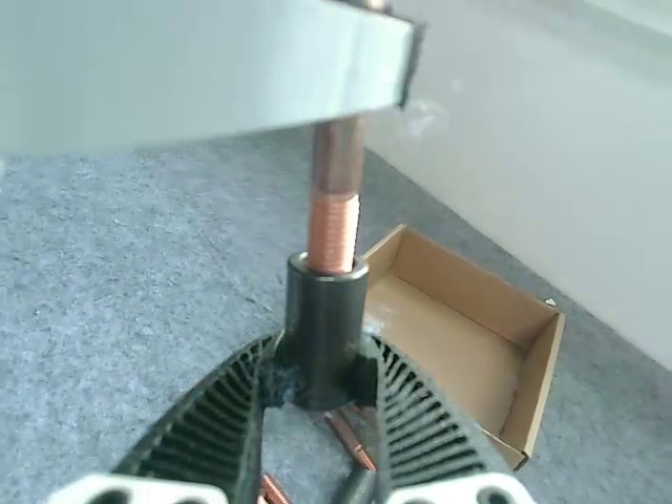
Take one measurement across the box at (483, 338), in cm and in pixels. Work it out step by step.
Real size ≈ 16.1 cm
Edge pixels: (382, 239), (545, 398)
Size in pixels = √((545 − 382)² + (398 − 239)²) = 228 px
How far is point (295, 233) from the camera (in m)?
0.45
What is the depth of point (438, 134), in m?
0.57
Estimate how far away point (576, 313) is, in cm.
47.0
